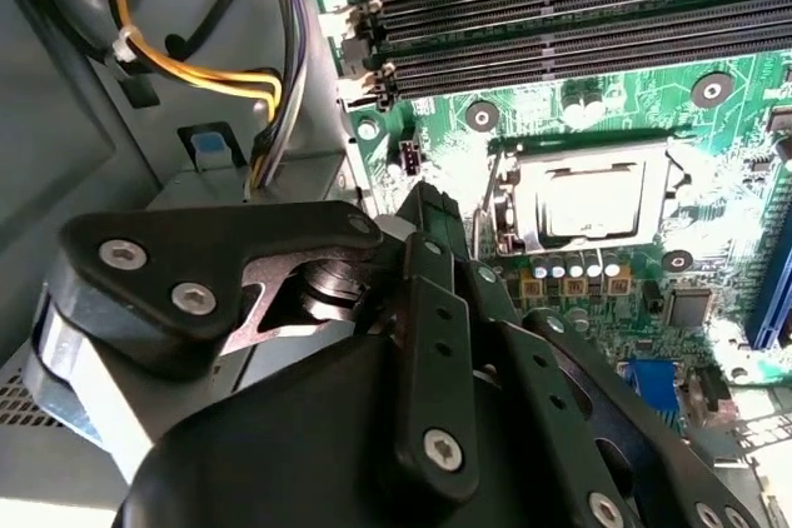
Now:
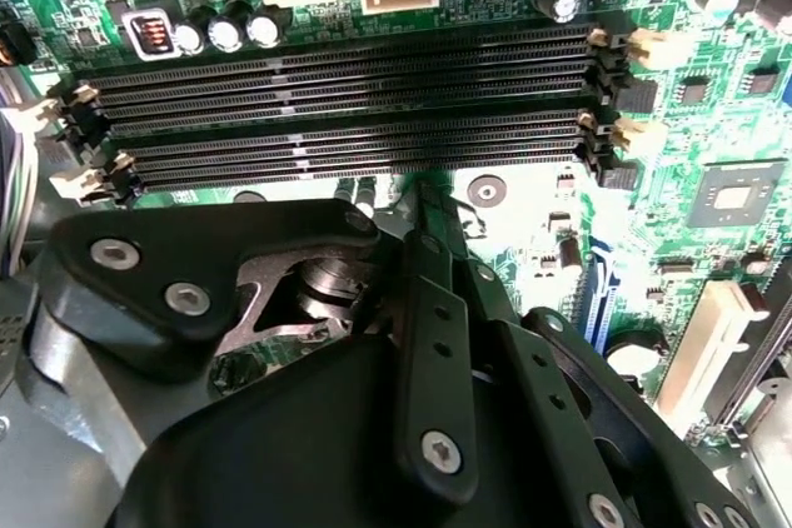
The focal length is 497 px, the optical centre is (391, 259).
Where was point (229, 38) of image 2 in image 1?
out of view
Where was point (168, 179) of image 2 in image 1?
[419, 87]
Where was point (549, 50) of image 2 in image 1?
out of view
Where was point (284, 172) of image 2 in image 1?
[528, 73]
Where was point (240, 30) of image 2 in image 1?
out of view
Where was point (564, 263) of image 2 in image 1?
[788, 156]
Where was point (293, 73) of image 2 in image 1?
out of view
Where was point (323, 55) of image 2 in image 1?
out of view
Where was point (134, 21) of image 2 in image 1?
out of view
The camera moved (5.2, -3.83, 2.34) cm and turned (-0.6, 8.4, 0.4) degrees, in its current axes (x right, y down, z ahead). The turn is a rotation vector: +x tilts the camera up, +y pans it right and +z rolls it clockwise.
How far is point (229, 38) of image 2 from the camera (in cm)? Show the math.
Match in image 1: out of view, so can't triangulate
Estimated depth ≈ 11.2 cm
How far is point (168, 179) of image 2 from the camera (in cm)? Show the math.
Match in image 1: (419, 87)
Lens distortion: small
With the camera's turn undone = (419, 87) rotated by (0.6, -8.4, -0.4) degrees = (345, 81)
Disparity in x = 345 - 168 = 177 px
Pixels from centre = 345 - 391 = -46 px
Depth = (focal length · move right - pixels from centre · move ahead) / disparity = (497 · 5.2 - (-46) · 2.34) / 177 = (2584.4 - (-107.64)) / 177 = 2692.04 / 177 = 15.2 cm
